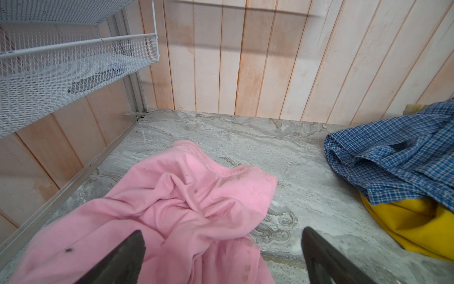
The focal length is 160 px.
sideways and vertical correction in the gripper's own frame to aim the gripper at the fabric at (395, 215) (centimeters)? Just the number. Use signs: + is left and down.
-22.8, +8.2
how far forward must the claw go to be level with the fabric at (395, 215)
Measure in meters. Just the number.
0.084
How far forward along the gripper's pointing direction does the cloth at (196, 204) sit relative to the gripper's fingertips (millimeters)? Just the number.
81
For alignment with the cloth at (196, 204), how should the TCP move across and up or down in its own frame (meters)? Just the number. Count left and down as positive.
+0.030, +0.057
